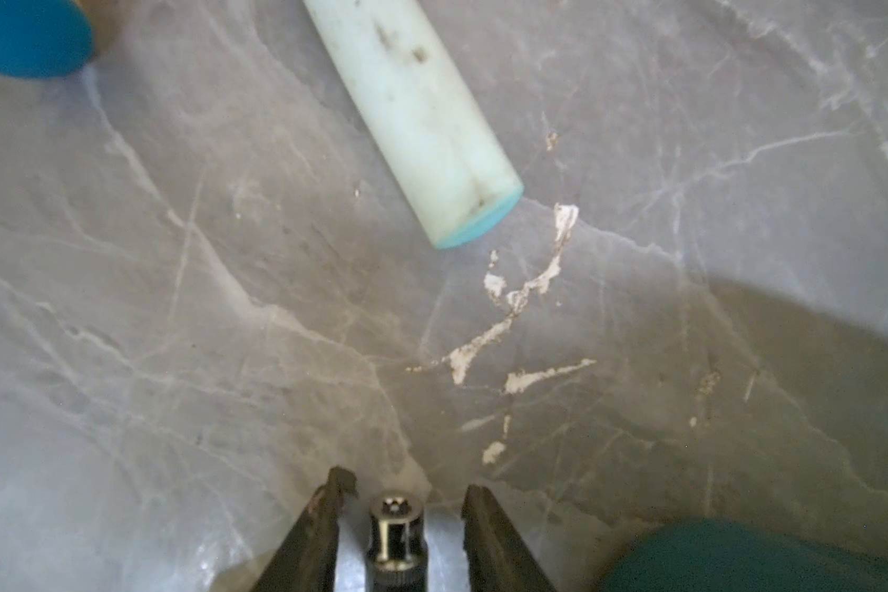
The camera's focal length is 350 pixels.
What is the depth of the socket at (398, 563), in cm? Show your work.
Actual size ≈ 1.6 cm
Endpoints: (364, 563), (428, 563)
Size in pixels = 428 - 364 = 64 px
Depth = focal length · actual size / size in pixels = 350 · 1.6 / 64 = 8.8 cm
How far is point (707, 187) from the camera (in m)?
0.112
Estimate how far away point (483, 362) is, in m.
0.102
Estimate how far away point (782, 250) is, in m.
0.116
